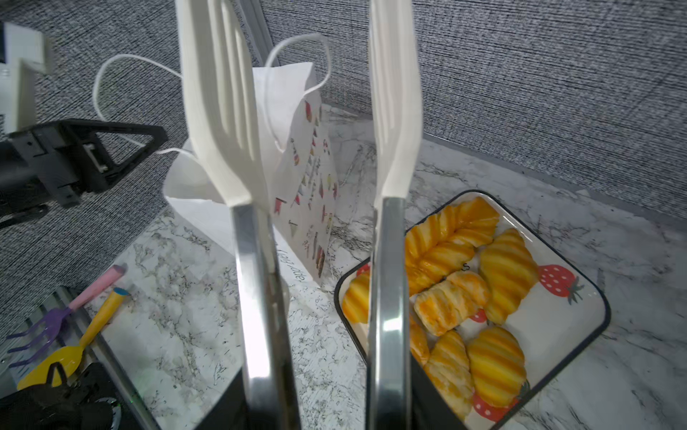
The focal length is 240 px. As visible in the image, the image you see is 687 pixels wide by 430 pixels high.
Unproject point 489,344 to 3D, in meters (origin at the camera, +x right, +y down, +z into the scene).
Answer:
(0.218, 0.181, 0.335)

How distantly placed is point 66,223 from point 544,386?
881mm

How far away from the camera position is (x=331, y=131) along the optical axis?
637 millimetres

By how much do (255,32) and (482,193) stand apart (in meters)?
0.693

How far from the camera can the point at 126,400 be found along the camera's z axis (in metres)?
0.402

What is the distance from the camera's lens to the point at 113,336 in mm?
461

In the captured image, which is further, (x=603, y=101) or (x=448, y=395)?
(x=603, y=101)

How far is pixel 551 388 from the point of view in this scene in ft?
1.087

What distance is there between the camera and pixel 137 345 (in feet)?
1.459

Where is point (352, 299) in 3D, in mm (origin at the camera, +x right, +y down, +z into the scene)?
(31, 139, 384)

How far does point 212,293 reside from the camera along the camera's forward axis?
0.471 meters

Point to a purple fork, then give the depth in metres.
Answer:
(48, 327), 0.477 metres

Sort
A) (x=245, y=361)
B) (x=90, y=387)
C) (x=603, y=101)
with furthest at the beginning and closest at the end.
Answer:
(x=90, y=387)
(x=603, y=101)
(x=245, y=361)

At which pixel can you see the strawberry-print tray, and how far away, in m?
(598,309), 0.354 m

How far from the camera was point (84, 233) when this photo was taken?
53.5 cm

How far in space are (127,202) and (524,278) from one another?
0.826 metres

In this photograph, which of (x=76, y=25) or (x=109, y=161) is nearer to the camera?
(x=109, y=161)

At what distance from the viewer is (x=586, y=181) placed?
0.467 metres

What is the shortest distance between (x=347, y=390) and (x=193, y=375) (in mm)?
263
